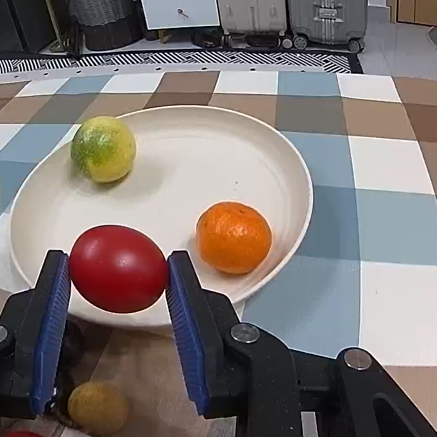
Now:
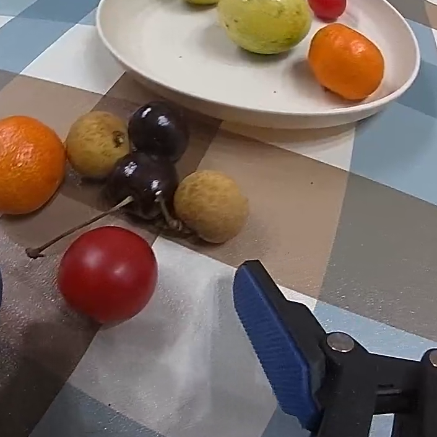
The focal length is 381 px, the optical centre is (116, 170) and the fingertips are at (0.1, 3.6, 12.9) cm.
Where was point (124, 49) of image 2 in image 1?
[38, 248]
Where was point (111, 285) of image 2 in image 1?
out of view
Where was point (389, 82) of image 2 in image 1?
[283, 238]
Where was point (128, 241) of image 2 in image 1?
out of view
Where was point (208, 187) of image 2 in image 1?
[86, 403]
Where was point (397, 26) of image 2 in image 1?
[295, 165]
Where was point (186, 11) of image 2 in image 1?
[95, 191]
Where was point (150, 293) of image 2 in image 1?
out of view
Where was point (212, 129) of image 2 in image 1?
[106, 334]
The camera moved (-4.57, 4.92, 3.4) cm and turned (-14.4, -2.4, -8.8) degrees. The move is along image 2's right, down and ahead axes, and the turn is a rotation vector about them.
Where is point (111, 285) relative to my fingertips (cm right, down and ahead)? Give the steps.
Match in image 1: out of view, so can't triangulate
Depth by eye ≈ 10.3 cm
Right of the camera = (x - centre x) * depth / focal length = (111 - 116) * 10.3 / 381 = -0.1 cm
Down from the camera = (y - centre y) * depth / focal length = (285 - 170) * 10.3 / 381 = 3.1 cm
From the fingertips = (right, down, depth) - fingertips = (-0.1, 3.1, 10.3) - (0.1, 3.6, 12.9) = (-0.2, -0.5, -2.6) cm
Would the fingertips close on that exact spot? maybe
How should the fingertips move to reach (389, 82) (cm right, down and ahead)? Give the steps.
Match in image 1: (283, 238)
Lens distortion: too large to triangulate
Depth by eye ≈ 15.5 cm
Right of the camera ≈ 14.0 cm
Down from the camera ≈ -4.5 cm
From the fingertips = (right, down, depth) - fingertips = (14.0, -4.5, 15.5) - (0.1, 3.6, 12.9) = (13.9, -8.1, 2.6) cm
Would the fingertips close on that exact spot? no
